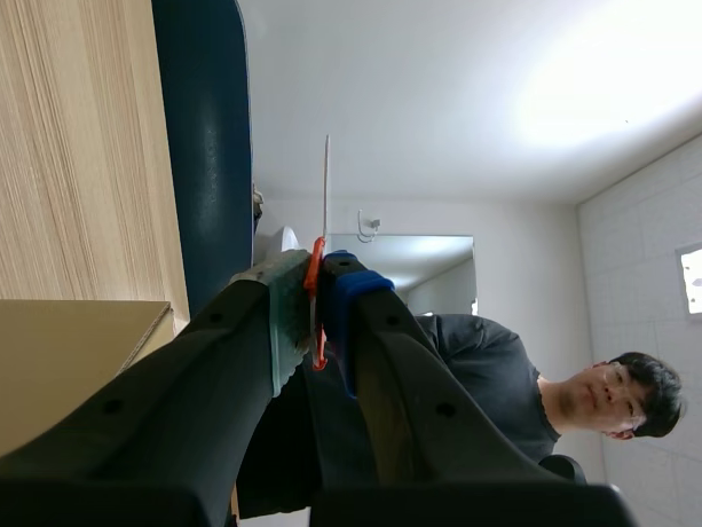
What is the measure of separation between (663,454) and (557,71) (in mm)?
1858

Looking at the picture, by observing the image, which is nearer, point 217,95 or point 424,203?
point 217,95

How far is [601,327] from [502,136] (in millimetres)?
1340

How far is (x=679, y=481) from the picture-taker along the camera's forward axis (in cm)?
201.2

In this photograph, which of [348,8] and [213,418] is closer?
[213,418]

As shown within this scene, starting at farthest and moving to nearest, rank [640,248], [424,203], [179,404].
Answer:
[424,203] → [640,248] → [179,404]

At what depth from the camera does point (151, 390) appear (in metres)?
0.07

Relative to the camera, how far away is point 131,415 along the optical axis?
2.50 inches

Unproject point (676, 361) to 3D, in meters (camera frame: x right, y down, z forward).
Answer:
(1.501, 0.453, 2.019)

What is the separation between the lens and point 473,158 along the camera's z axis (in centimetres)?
224.8

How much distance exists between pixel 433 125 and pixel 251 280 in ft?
6.48

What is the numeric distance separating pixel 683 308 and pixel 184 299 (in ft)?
7.29

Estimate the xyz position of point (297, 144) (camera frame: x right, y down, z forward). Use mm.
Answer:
(-263, -581, 2192)

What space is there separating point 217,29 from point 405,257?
2.59 meters

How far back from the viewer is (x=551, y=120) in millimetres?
1853

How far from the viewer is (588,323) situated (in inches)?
105.83

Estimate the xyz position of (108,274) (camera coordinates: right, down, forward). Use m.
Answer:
(-0.197, 0.009, 0.367)

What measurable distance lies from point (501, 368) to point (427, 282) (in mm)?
2342

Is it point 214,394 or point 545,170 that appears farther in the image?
point 545,170

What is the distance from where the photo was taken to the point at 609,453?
8.164 feet

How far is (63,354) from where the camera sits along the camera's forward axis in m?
0.17

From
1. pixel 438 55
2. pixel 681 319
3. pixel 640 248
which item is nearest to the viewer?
pixel 438 55

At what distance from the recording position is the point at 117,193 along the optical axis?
379 millimetres
